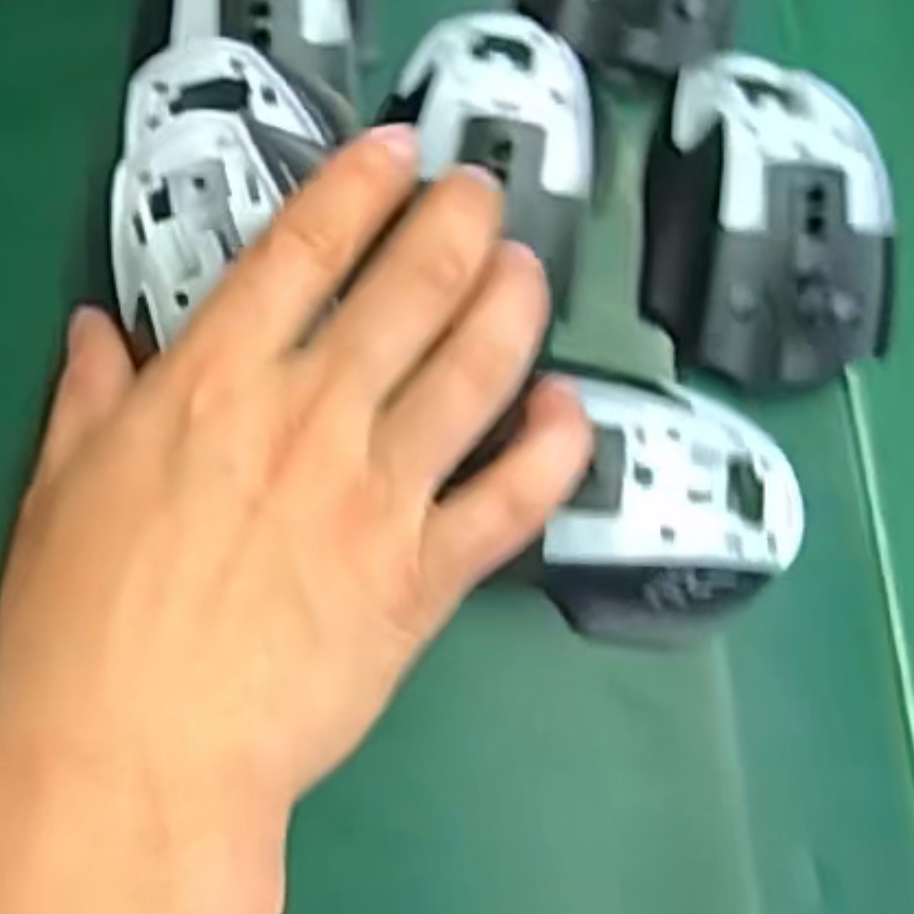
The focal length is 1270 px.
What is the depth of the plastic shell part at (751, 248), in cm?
39.5
